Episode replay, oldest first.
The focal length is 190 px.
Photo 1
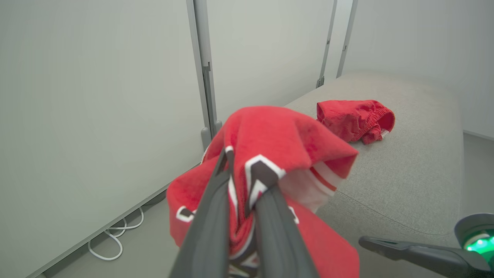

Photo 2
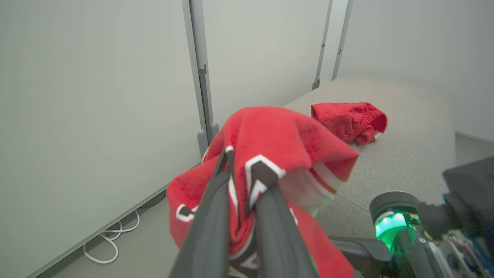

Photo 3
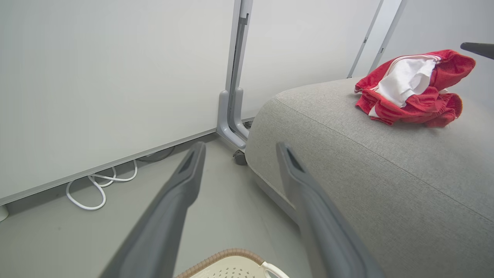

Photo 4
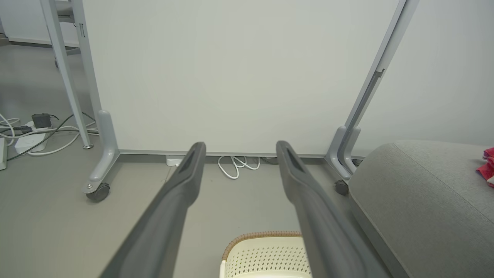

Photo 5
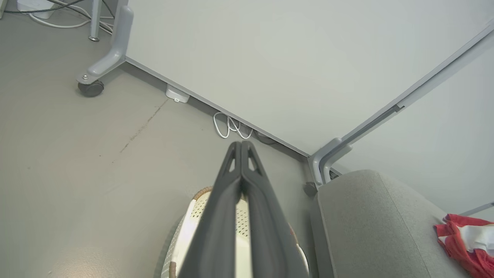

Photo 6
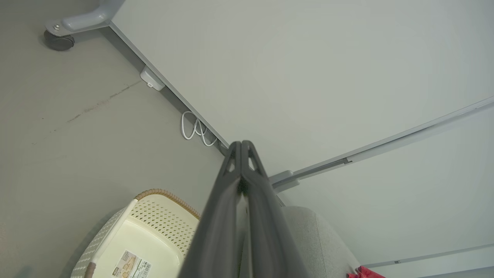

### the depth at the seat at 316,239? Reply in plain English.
From where the picture was taken, the seat at 316,239 is about 577 millimetres away.

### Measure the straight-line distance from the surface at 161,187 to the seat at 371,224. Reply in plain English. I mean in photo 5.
Straight-line distance, the surface at 161,187 to the seat at 371,224: 585 millimetres.

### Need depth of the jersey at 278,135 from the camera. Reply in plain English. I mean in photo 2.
The distance from the camera to the jersey at 278,135 is 80 millimetres.

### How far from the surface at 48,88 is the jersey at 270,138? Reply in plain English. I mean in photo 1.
The distance from the jersey at 270,138 to the surface at 48,88 is 572 millimetres.

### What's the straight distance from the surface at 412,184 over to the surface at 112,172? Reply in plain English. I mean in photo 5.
Straight-line distance, the surface at 412,184 to the surface at 112,172: 1409 millimetres.

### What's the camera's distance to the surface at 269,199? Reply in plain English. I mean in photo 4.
Measured from the camera, the surface at 269,199 is 731 millimetres away.

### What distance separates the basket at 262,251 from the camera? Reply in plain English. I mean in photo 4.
The distance between the camera and the basket at 262,251 comes out to 455 millimetres.

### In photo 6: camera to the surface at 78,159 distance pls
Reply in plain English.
From the lens, the surface at 78,159 is about 441 millimetres away.

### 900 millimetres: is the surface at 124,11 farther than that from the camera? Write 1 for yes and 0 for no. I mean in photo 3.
0

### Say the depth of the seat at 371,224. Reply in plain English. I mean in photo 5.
The depth of the seat at 371,224 is 495 millimetres.

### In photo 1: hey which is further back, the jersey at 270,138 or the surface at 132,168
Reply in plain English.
For the jersey at 270,138 versus the surface at 132,168, the deeper object is the surface at 132,168.

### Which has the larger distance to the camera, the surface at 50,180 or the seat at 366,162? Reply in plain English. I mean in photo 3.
For the surface at 50,180 versus the seat at 366,162, the deeper object is the surface at 50,180.

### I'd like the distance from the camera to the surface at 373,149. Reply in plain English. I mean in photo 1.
The estimated depth of the surface at 373,149 from the camera is 457 millimetres.

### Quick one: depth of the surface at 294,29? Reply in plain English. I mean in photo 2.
In camera coordinates, the surface at 294,29 has a depth of 1064 millimetres.

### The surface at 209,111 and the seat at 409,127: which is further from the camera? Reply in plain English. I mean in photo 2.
Comparing how far the surface at 209,111 and the seat at 409,127 are from the camera, the farther is the surface at 209,111.

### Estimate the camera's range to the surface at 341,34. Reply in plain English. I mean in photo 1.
The surface at 341,34 appears at a camera distance of 1310 millimetres.

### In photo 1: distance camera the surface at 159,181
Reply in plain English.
Along the camera's viewing axis, the surface at 159,181 is 724 millimetres out.

